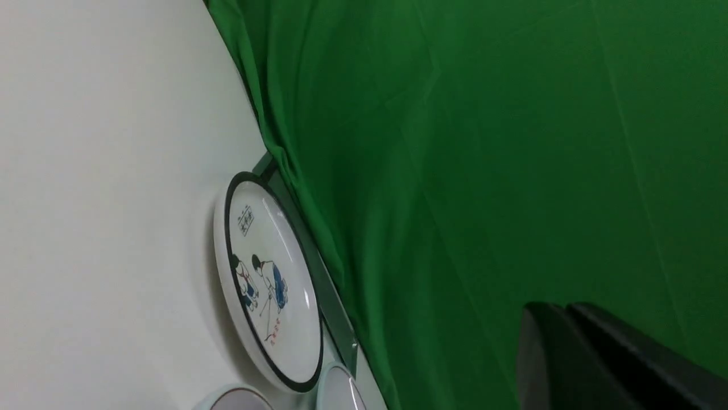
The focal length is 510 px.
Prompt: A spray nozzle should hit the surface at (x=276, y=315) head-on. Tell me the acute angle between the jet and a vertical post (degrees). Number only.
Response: 2

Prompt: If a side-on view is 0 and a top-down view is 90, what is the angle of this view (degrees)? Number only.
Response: 8

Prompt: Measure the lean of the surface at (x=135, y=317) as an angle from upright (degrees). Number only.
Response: 90

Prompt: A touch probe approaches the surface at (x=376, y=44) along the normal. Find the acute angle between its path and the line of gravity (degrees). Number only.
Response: 88

